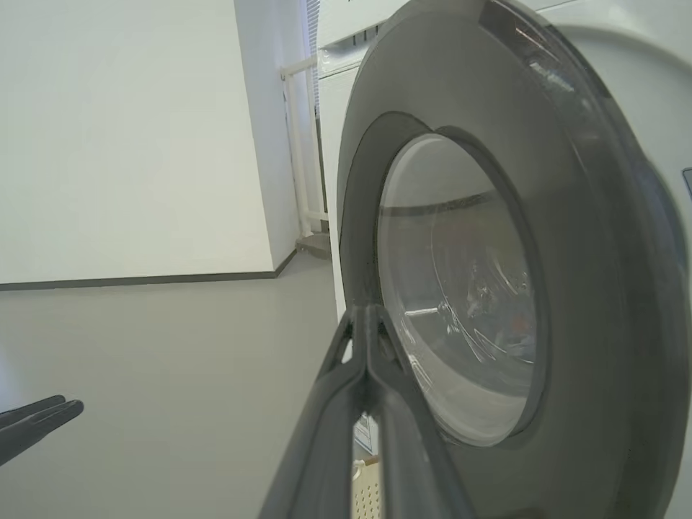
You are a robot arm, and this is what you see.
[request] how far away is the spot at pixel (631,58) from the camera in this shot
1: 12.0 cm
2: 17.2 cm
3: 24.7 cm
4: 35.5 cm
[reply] 3
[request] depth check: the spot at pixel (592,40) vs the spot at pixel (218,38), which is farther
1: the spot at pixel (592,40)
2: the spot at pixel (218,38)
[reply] 2
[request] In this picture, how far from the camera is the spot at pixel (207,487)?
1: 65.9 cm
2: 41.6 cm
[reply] 1
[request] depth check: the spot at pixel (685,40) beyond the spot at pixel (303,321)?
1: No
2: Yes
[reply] 1
